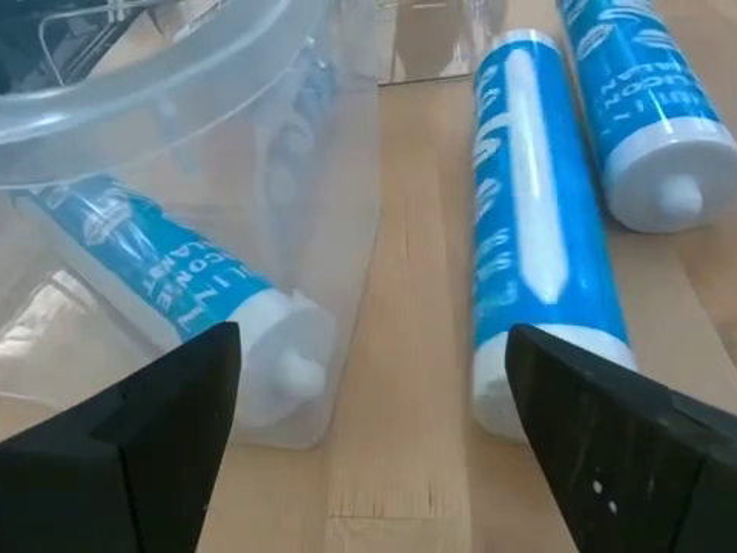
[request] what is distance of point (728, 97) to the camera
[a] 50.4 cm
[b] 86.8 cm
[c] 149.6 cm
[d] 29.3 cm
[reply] d
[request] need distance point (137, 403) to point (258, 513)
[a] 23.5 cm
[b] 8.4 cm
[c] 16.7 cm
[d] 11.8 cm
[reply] d
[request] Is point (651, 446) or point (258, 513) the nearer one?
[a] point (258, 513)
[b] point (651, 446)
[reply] b
